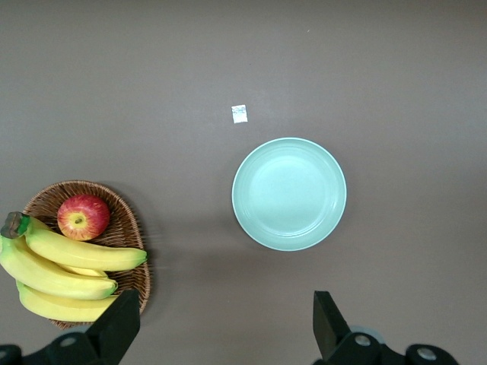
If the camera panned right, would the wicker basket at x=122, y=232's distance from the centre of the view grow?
yes
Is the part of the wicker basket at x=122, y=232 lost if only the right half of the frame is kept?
yes
